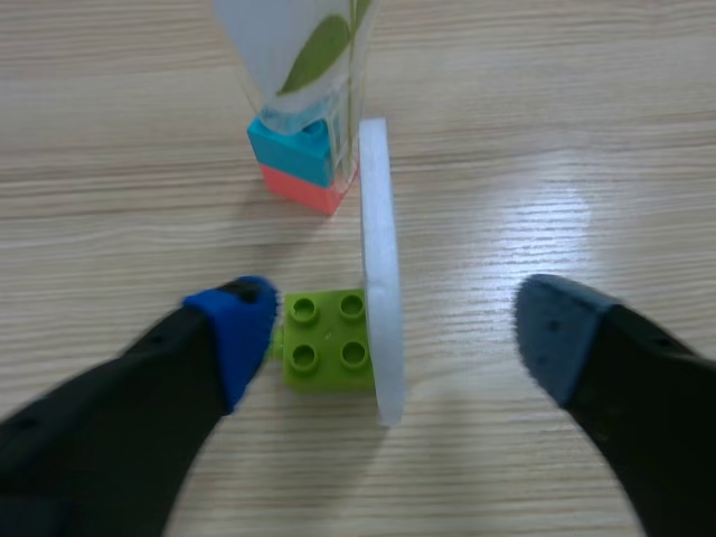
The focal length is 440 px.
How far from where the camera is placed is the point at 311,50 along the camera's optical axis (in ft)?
0.349

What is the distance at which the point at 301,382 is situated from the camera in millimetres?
141

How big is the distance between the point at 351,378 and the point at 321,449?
33 millimetres

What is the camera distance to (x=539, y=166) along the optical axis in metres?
0.197

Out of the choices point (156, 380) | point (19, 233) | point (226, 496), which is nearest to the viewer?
point (156, 380)

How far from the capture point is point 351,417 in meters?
0.157

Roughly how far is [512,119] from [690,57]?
101 millimetres

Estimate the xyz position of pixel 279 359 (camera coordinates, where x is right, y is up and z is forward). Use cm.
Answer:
(-3.1, -3.1, 16.6)

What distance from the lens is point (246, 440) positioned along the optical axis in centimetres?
15.5

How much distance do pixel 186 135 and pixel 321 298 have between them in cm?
12.1

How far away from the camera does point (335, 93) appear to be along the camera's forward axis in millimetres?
129

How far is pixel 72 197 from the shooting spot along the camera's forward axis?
0.654 ft

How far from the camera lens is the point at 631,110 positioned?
0.208 m

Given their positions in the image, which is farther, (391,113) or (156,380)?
(391,113)

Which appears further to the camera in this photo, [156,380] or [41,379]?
[41,379]

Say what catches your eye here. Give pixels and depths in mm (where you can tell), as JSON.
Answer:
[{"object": "blue-and-red brick", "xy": [300, 167], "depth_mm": 161}, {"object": "green brick", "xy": [327, 352], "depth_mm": 143}, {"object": "small white leaf card", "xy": [377, 257]}]

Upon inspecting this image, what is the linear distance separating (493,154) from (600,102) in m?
0.063

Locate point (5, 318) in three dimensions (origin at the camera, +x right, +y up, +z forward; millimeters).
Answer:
(-145, -17, 177)
